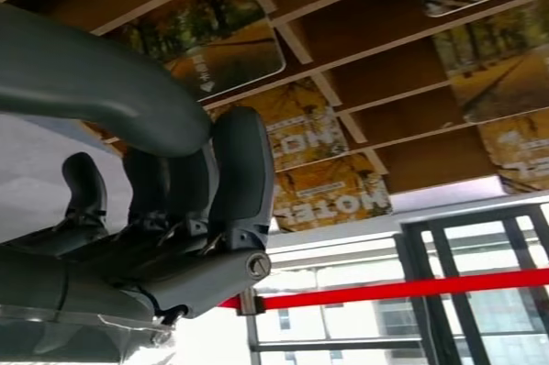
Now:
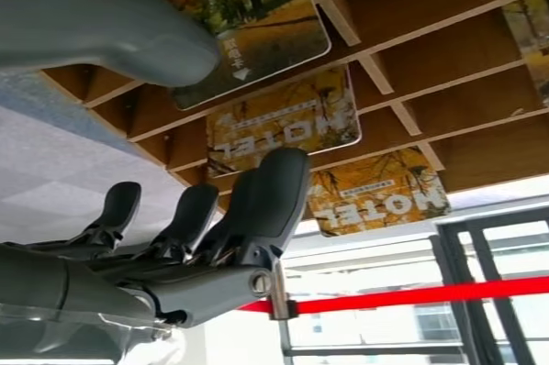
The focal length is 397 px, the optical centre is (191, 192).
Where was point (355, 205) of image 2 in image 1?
[310, 205]
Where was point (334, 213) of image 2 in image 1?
[291, 211]
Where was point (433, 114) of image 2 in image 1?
[376, 124]
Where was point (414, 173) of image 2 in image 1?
[362, 176]
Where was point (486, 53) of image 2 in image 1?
[419, 74]
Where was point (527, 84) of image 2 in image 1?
[453, 102]
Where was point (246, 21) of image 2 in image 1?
[212, 39]
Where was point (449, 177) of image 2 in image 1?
[392, 180]
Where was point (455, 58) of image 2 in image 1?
[394, 77]
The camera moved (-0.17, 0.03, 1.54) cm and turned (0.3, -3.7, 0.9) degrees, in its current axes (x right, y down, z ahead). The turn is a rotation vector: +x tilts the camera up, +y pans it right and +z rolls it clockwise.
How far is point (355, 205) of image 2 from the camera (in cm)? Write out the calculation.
Same point in image 1: (310, 205)
Lens distortion: small
Without the rotation = (310, 205) rotated by (-0.3, 3.7, -0.9) degrees = (339, 205)
Shift in x = 339 − 355 = -16 px
Pixels from centre = 339 − 191 = 148 px
Depth = (focal length × move right − pixels from centre × move ahead) / shift = (397 × (-0.17) − 148 × 1.54) / (-16) = (-67.49 − 227.92) / (-16) = -295.41 / (-16) = 18.5 cm
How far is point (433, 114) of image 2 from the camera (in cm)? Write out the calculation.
Same point in image 1: (376, 124)
Lens distortion: small
Without the rotation = (376, 124) rotated by (-0.3, 3.7, -0.9) degrees = (407, 121)
Shift in x = 407 − 433 = -26 px
Pixels from centre = 407 − 191 = 216 px
Depth = (focal length × move right − pixels from centre × move ahead) / shift = (397 × (-0.17) − 216 × 1.54) / (-26) = (-67.49 − 332.64) / (-26) = -400.13 / (-26) = 15.4 cm
